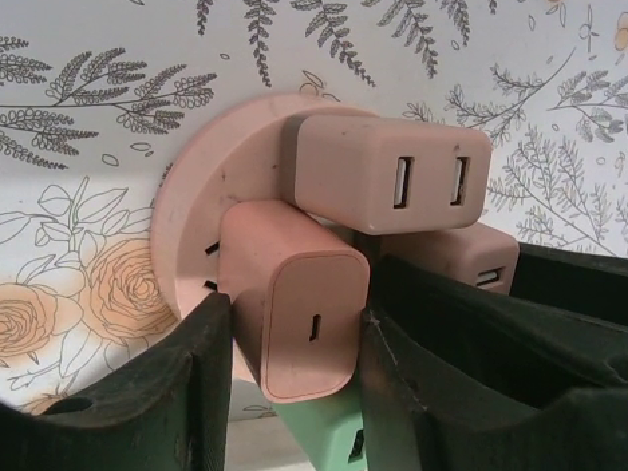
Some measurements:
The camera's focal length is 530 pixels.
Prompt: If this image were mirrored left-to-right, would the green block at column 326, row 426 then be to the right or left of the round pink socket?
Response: left

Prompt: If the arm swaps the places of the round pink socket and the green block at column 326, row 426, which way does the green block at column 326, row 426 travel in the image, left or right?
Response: left

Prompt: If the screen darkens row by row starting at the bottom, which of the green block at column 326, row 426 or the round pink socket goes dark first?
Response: the green block

